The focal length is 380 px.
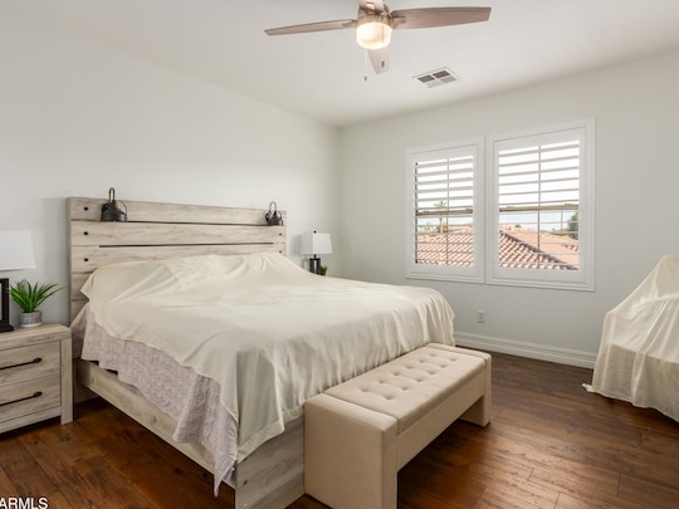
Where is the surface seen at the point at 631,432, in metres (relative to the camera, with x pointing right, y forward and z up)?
(1.79, 2.21, -1.09)

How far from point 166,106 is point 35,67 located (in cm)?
91

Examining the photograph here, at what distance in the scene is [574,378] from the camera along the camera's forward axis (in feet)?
10.1

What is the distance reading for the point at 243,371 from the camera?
1565mm

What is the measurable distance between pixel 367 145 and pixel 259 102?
145cm

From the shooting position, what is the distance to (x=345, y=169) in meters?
5.21

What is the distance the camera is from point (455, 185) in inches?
165

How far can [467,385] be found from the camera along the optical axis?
2.13 m

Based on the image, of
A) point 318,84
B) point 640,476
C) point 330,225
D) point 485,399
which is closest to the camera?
point 640,476

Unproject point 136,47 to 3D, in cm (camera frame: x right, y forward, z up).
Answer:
(-158, 310, 163)

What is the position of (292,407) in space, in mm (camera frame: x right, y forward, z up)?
(-205, 1695, -682)

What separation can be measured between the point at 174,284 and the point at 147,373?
945 millimetres

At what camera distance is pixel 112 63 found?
10.4 ft

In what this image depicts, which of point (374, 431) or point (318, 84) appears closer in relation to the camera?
point (374, 431)

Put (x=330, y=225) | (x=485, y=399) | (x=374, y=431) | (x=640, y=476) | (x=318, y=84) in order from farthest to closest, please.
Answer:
(x=330, y=225) → (x=318, y=84) → (x=485, y=399) → (x=640, y=476) → (x=374, y=431)

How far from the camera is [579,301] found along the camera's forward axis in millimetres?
3408

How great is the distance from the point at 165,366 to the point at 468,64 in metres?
3.22

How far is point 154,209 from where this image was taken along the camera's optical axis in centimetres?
336

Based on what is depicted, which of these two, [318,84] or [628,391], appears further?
[318,84]

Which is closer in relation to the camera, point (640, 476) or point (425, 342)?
point (640, 476)

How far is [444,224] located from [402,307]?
208cm

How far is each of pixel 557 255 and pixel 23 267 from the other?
4160mm

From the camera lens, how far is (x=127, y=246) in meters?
3.18
